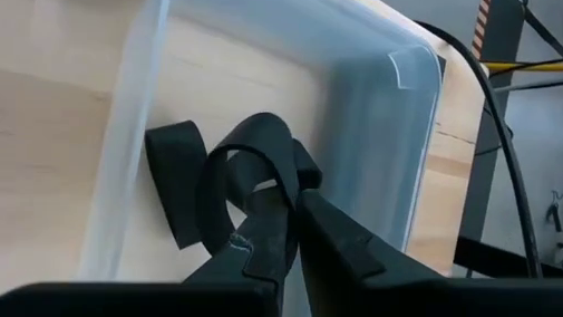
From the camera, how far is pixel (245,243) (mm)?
About 71 mm.
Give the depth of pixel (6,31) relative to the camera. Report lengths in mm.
About 120 mm.
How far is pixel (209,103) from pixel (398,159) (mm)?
About 97 mm.
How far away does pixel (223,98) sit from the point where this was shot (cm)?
About 17.1 cm.
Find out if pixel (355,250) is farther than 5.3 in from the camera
Nope.
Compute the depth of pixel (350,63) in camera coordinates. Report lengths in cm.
About 18.4 cm.
